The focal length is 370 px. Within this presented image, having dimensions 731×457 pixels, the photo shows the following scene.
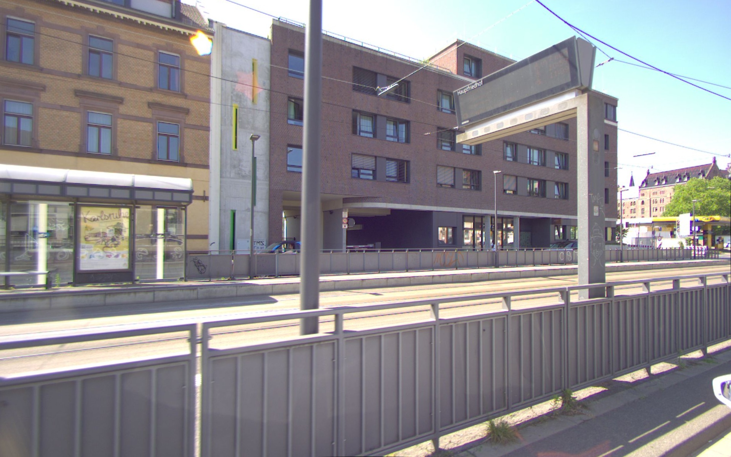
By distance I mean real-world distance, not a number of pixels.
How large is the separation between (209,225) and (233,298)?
12.7 meters

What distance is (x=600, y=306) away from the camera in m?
3.49

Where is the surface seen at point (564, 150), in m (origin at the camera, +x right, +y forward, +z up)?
(20.16, 38.44, 8.00)

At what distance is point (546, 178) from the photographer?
36.9 m

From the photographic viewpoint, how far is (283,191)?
25.9m

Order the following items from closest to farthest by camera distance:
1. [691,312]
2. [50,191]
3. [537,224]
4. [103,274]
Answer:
[691,312] < [50,191] < [103,274] < [537,224]

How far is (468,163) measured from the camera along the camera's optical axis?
31.4m

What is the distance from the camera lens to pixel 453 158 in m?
30.6

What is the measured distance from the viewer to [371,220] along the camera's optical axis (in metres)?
37.2

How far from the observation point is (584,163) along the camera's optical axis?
356 cm

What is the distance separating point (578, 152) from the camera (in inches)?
140

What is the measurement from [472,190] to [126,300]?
89.6ft

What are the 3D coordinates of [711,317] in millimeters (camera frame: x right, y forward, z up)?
(4484, 4907, -1089)

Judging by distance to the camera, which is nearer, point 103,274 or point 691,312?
point 691,312

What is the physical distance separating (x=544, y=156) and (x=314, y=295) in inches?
1326

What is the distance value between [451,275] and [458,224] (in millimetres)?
17101

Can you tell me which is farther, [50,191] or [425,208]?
[425,208]

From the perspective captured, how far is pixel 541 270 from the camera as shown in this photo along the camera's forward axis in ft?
57.0

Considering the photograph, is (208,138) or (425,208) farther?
(425,208)

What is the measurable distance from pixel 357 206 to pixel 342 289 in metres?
21.6

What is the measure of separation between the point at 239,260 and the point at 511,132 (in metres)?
10.3

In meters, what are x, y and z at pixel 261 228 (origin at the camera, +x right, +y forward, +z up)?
(-6.51, 22.93, 0.14)

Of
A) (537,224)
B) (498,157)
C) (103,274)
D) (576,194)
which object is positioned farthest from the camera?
(537,224)
